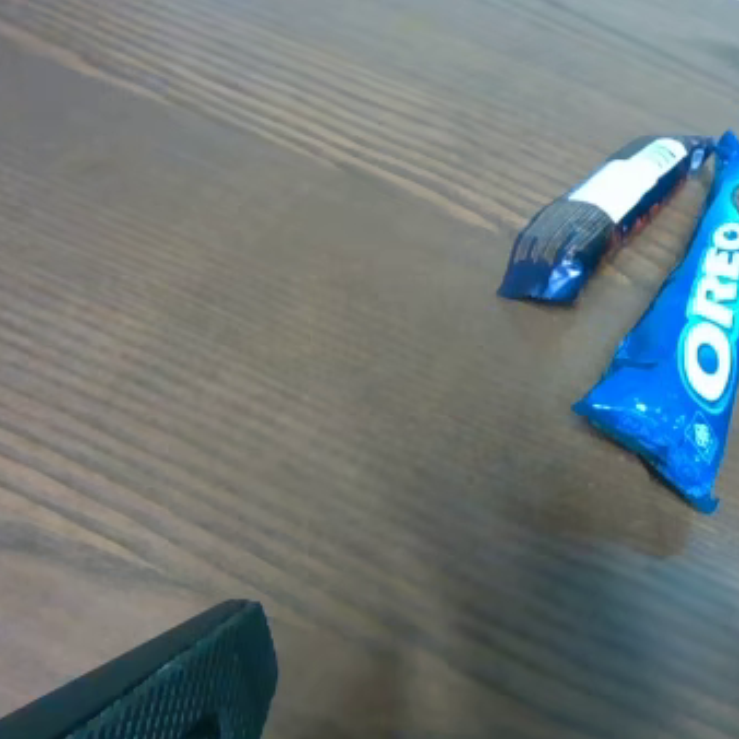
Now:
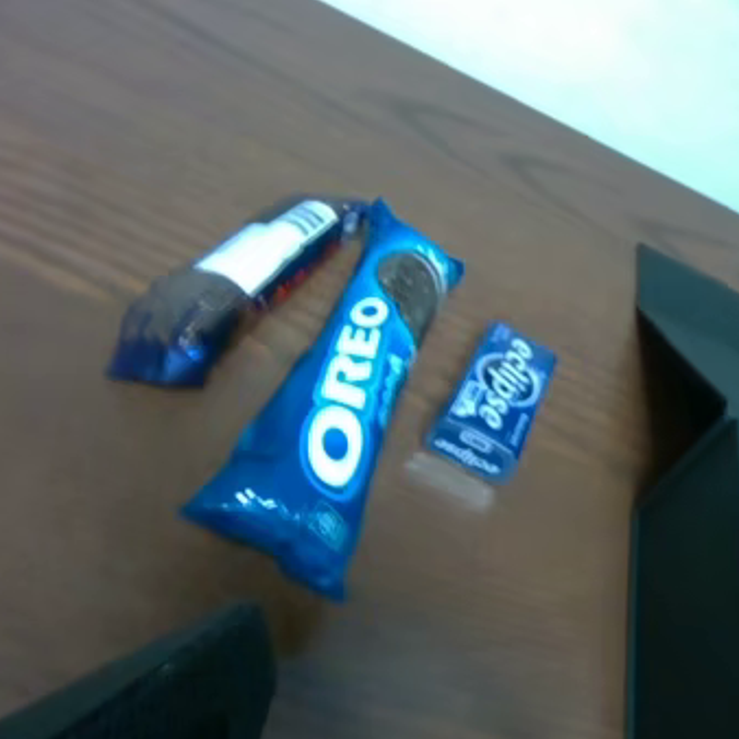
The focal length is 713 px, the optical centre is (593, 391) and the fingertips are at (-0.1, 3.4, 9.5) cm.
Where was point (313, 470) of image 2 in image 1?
[689, 381]
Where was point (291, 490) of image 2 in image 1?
[671, 398]
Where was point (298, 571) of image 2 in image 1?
[671, 478]
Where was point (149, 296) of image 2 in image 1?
[534, 223]
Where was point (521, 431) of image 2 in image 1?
out of view
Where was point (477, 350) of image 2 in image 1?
out of view
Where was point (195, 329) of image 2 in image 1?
[576, 251]
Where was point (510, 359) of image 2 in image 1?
out of view
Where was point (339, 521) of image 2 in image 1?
[712, 434]
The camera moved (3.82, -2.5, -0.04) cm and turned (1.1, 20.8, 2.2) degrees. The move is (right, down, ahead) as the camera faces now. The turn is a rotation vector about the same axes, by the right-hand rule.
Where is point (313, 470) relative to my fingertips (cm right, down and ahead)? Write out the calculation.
Same point in image 1: (689, 381)
Lens distortion: small
With the camera's turn undone = (689, 381) rotated by (-1.1, -20.8, -2.2) degrees = (427, 396)
Parallax in x = 427 - 313 = 114 px
Pixels from centre = 427 - 593 = -166 px
Depth = (focal length * move right - pixels from centre * move ahead) / parallax = (713 * 3.82 - (-166) * (-0.04)) / 114 = (2723.66 - 6.64) / 114 = 2717.02 / 114 = 23.8 cm
Right of the camera = (x - centre x) * depth / focal length = (313 - 593) * 23.8 / 713 = -9.3 cm
Down from the camera = (y - centre y) * depth / focal length = (470 - 391) * 23.8 / 713 = 2.6 cm
From the fingertips = (right, down, depth) - fingertips = (-9.3, 2.6, 23.8) - (-0.1, 3.4, 9.5) = (-9.2, -0.8, 14.3) cm
Would closing now pinch that exact spot? no
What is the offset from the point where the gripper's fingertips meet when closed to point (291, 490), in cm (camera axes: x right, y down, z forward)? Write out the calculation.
Same point in image 1: (671, 398)
Lens distortion: small
With the camera's turn undone = (671, 398) rotated by (-1.1, -20.8, -2.2) degrees = (408, 414)
Parallax in x = 408 - 291 = 117 px
Pixels from centre = 408 - 593 = -185 px
Depth = (focal length * move right - pixels from centre * move ahead) / parallax = (713 * 3.82 - (-185) * (-0.04)) / 117 = (2723.66 - 7.4) / 117 = 2716.26 / 117 = 23.2 cm
Right of the camera = (x - centre x) * depth / focal length = (291 - 593) * 23.2 / 713 = -9.8 cm
Down from the camera = (y - centre y) * depth / focal length = (490 - 391) * 23.2 / 713 = 3.2 cm
From the fingertips = (right, down, depth) - fingertips = (-9.8, 3.2, 23.2) - (-0.1, 3.4, 9.5) = (-9.7, -0.2, 13.7) cm
Would closing now pinch that exact spot? no
